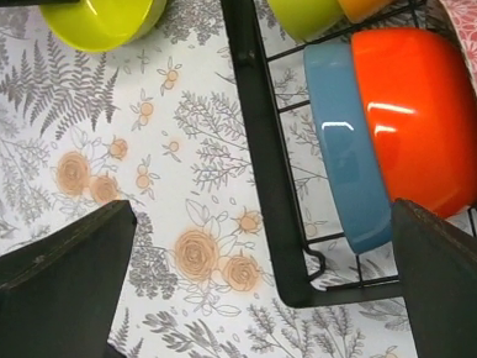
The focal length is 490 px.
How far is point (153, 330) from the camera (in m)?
0.39
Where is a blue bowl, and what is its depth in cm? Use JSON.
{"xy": [340, 143], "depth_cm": 21.3}
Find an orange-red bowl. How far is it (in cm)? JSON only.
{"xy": [418, 120], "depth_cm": 20.6}
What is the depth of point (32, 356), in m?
0.09
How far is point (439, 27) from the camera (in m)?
0.24
